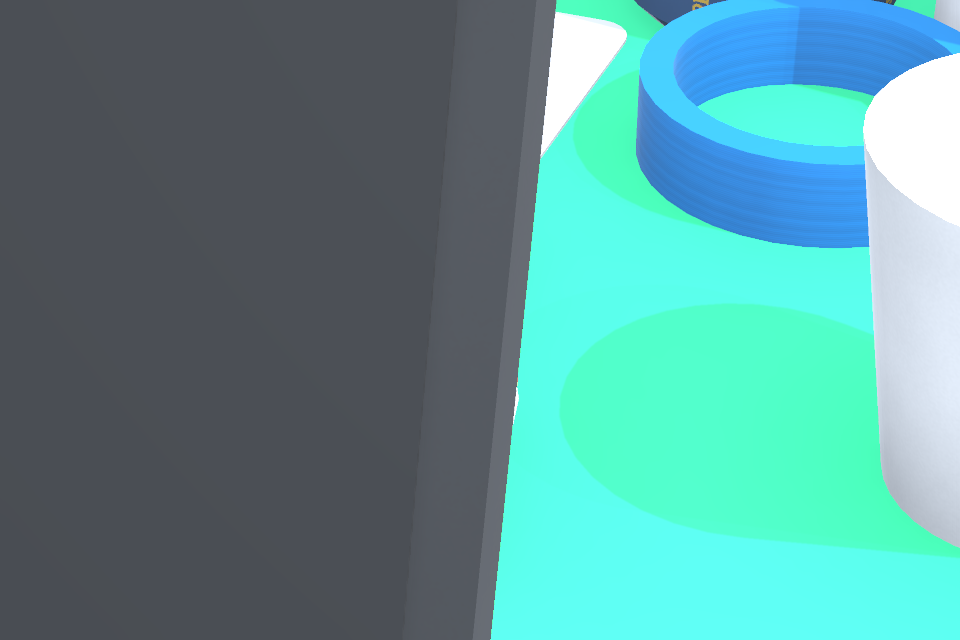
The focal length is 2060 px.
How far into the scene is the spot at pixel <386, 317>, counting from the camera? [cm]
24.3cm
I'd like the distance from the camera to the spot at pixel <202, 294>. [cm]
25.0cm
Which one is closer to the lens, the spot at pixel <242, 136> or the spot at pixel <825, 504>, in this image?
the spot at pixel <242, 136>
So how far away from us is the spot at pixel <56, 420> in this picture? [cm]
26.3cm
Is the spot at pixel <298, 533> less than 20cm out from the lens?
no
